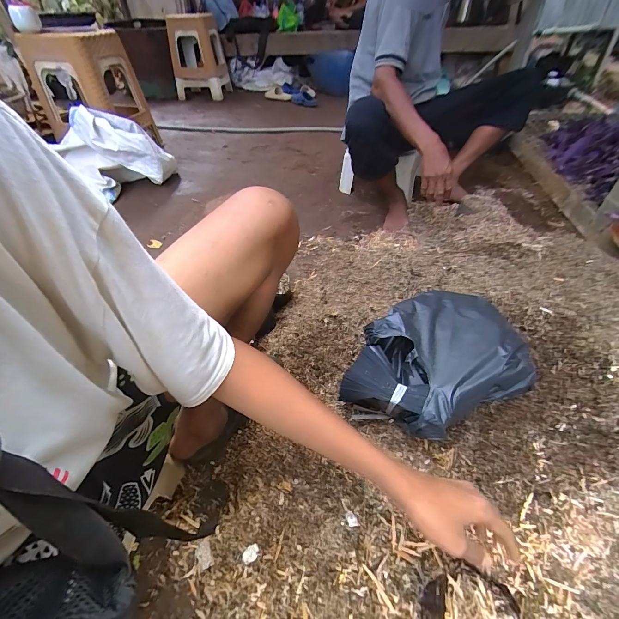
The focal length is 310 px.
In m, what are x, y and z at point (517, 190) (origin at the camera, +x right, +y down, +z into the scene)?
(0.805, -0.461, 1.199)

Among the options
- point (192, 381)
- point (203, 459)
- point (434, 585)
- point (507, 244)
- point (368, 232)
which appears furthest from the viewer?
point (368, 232)

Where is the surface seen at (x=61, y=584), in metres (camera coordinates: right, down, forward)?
(-0.167, 0.186, 0.209)

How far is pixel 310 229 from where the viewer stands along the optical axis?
118.0cm

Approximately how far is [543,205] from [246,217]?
4.008 ft

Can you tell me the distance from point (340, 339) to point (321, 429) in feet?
1.055

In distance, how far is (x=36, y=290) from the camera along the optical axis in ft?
0.589

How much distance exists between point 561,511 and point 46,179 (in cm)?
73.2

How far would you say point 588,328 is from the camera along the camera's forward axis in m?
0.555

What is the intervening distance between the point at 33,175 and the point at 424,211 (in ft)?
4.017

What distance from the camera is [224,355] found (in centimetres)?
32.0

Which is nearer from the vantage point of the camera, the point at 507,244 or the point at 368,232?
the point at 507,244

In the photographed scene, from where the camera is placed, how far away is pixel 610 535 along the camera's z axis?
45.5cm

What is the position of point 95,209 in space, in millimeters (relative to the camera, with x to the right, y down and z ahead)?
(-133, -62, 192)

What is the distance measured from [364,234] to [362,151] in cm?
29.9

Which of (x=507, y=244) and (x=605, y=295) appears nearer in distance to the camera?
(x=605, y=295)

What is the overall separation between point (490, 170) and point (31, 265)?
155.7 cm

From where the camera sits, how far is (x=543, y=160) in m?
1.161

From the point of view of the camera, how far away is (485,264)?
0.677m

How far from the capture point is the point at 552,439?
518 millimetres

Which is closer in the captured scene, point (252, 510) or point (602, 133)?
point (252, 510)

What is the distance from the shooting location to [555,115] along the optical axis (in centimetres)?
144.9

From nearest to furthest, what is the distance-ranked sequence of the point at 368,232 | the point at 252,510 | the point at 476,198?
the point at 252,510 < the point at 476,198 < the point at 368,232
